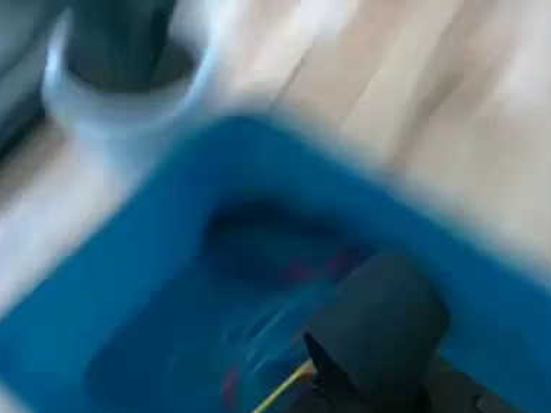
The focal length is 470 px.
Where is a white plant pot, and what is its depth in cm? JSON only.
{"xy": [124, 125], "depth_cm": 25.7}
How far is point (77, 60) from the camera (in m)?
0.26
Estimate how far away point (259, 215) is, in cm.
31.7
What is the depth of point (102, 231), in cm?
24.0
